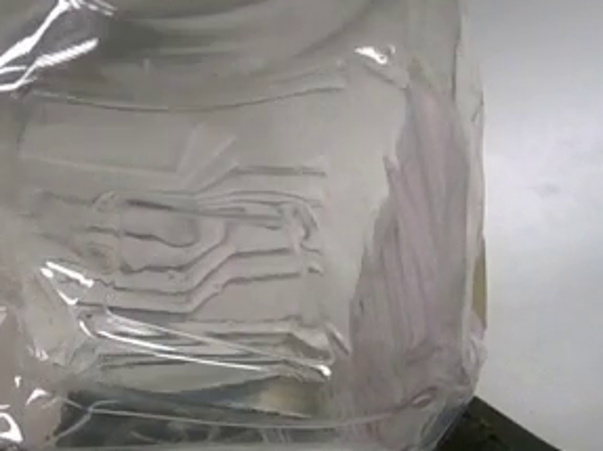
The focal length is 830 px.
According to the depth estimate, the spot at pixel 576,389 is 0.469 m from the camera.
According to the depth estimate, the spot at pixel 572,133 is 0.485 m from the camera.
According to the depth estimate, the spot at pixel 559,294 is 0.479 m from the camera.
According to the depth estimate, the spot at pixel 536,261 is 0.487 m from the camera.
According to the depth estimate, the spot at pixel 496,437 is 0.113 m from the camera.
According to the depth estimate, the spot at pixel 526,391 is 0.482 m from the camera.
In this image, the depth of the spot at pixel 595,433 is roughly 0.462 m.
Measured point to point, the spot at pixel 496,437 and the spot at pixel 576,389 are 0.384 m apart.
